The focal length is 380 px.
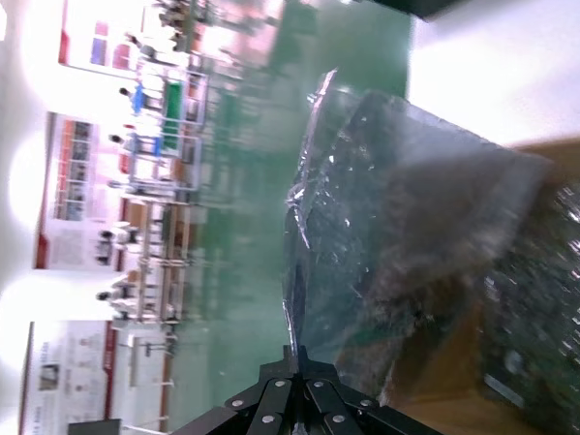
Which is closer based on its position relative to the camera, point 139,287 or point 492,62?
point 492,62

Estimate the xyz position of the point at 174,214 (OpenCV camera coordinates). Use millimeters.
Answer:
(-1884, -48, 6172)

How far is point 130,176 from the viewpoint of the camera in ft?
19.920

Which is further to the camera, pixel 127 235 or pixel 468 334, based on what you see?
pixel 127 235

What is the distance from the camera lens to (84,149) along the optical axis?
6419mm

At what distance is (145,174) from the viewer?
6.266 meters

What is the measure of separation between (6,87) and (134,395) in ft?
18.520

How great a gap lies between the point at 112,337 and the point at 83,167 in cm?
301.7

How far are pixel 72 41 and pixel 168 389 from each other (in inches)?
247.03

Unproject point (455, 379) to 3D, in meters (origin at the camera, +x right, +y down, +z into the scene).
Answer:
(0.175, 0.170, 0.401)

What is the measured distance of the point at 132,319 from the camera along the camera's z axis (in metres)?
6.395

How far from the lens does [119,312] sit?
254.88 inches

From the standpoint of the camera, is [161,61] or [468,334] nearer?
[468,334]

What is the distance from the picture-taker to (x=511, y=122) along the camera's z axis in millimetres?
432

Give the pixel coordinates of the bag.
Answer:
(399, 211)

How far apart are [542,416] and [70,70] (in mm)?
7580

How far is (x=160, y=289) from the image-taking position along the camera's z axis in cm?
629.4

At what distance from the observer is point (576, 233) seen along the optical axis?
0.324 meters
